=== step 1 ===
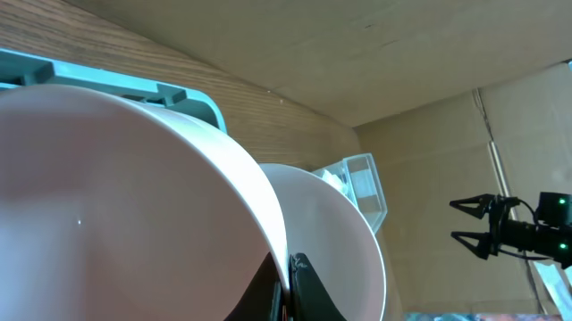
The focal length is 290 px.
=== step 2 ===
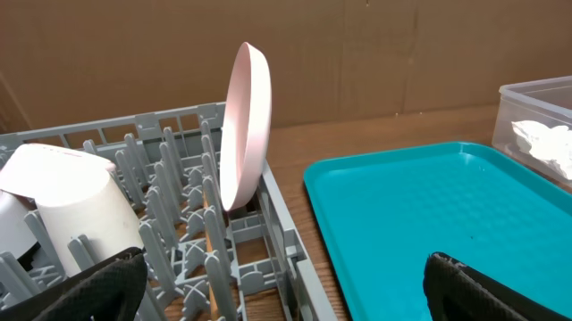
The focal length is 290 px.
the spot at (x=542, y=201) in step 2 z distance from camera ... 14.1 inches
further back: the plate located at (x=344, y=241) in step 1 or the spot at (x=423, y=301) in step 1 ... the spot at (x=423, y=301) in step 1
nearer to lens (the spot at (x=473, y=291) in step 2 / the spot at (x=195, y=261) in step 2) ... the spot at (x=473, y=291) in step 2
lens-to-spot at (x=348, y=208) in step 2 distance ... 14.7 inches
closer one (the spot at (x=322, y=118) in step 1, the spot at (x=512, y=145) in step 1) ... the spot at (x=322, y=118) in step 1
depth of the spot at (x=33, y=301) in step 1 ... 4.3 inches
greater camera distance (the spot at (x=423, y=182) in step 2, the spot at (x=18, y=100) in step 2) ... the spot at (x=18, y=100) in step 2
